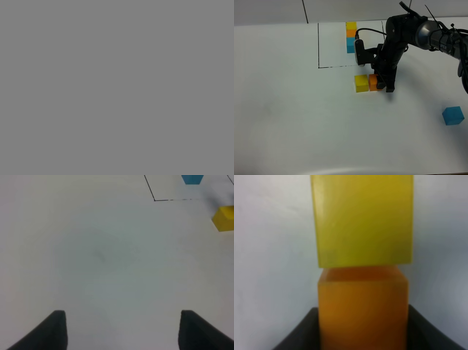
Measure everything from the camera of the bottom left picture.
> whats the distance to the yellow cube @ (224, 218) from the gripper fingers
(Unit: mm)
424 mm
